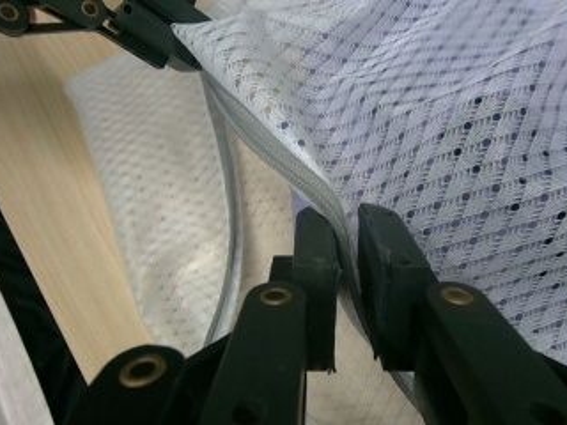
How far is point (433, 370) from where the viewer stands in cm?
6.5

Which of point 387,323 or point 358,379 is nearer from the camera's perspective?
point 387,323

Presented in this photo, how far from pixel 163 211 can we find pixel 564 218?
0.641 feet

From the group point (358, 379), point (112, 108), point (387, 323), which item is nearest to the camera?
point (387, 323)

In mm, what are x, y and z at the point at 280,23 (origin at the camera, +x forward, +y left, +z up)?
(204, 1, 100)

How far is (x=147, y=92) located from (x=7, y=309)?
16.4cm

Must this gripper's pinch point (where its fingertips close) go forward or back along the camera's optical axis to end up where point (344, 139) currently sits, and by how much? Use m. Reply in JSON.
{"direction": "forward", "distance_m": 0.077}

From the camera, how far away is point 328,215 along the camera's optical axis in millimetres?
102

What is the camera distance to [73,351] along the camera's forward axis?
209 mm

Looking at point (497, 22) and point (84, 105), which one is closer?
point (497, 22)

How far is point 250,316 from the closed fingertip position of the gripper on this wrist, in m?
0.052

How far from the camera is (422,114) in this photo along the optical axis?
7.30 inches

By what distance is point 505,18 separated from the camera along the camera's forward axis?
0.633 feet

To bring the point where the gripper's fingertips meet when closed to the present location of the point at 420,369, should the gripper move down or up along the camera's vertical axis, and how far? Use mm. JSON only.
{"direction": "down", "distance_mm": 23}

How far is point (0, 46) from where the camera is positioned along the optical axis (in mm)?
266

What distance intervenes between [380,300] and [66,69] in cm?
25.8

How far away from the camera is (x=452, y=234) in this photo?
0.178 m

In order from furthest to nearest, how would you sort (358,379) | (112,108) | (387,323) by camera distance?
1. (112,108)
2. (358,379)
3. (387,323)

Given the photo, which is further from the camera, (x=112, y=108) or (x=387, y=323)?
(x=112, y=108)

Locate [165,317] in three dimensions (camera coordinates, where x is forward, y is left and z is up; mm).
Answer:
(200, 59, -54)

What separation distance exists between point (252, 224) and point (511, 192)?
12.7 cm

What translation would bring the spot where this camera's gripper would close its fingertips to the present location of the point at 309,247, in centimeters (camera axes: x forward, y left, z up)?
(-2.7, 1.1, -0.1)

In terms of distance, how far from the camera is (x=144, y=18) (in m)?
0.146

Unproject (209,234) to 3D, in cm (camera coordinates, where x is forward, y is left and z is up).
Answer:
(20.5, 3.8, -1.2)

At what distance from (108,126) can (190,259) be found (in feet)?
0.308

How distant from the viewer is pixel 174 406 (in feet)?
0.174

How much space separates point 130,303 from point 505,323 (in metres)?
0.192
